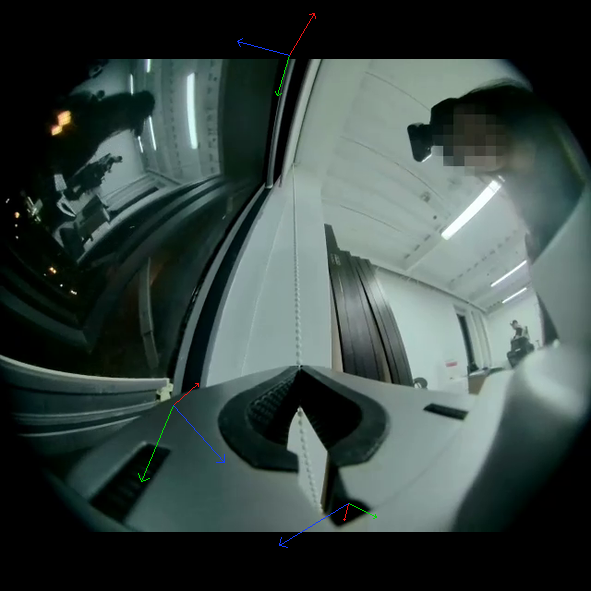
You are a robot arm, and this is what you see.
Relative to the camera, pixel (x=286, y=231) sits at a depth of 445 millimetres.
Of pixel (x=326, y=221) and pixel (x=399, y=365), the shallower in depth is pixel (x=399, y=365).
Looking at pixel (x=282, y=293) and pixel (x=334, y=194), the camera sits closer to pixel (x=282, y=293).
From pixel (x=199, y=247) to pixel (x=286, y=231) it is 299 millimetres.
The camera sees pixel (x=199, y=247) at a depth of 217 millimetres.
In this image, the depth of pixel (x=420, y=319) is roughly 1932 millimetres.
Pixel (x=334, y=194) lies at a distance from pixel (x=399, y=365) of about 1657 millimetres.
